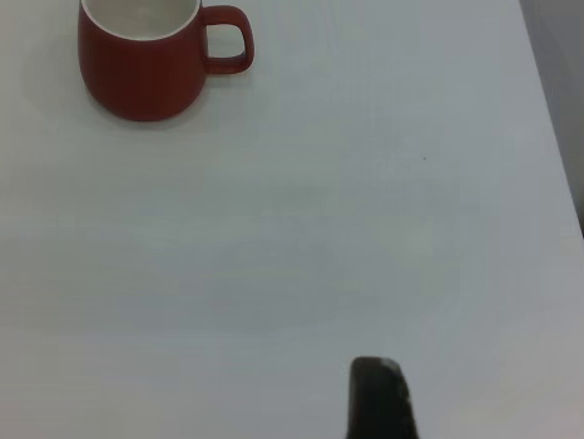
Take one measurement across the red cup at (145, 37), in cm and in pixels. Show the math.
Actual size ≈ 10.1 cm
Opposite edges: (83, 79), (201, 0)
Apparent size = sqrt((201 - 83)^2 + (79 - 0)^2) = 142 px
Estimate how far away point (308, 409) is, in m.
0.456
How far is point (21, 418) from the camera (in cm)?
43.9
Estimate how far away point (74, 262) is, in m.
0.490
